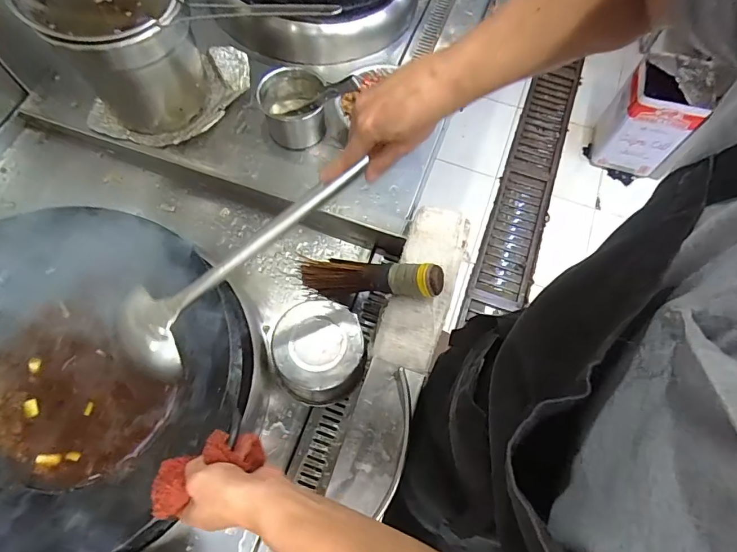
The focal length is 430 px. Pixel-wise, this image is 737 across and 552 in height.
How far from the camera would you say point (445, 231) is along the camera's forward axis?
727mm

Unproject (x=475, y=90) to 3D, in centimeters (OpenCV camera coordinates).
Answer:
(10.0, -17.2, 40.1)

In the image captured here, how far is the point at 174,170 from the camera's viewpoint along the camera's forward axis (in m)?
0.855

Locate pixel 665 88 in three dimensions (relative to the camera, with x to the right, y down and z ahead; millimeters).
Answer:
(1046, -661, 1520)

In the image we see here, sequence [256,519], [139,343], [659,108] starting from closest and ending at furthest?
[256,519] → [139,343] → [659,108]

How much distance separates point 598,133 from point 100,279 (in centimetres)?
183.9

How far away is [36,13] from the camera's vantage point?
638mm

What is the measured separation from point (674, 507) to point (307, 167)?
0.741 meters

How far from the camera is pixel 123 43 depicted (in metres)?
0.641

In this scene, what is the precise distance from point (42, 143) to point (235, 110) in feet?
1.314

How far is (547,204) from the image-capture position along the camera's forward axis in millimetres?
1761

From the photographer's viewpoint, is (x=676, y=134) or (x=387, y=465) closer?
(x=387, y=465)

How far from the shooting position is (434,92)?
391 mm

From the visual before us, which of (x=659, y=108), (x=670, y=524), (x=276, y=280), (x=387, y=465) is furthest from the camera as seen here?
(x=659, y=108)

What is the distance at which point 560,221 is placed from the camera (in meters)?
1.733

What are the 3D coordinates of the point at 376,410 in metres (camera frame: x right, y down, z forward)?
(0.012, 0.194, 0.620)

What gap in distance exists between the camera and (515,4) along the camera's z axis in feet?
1.154

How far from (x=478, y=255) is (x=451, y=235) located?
95.7 cm

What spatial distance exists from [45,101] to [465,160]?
4.554ft

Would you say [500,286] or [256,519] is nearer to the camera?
[256,519]

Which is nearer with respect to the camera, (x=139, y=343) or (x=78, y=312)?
(x=139, y=343)

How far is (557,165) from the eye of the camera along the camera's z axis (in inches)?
72.49

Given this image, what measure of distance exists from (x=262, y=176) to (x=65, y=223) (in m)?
0.345
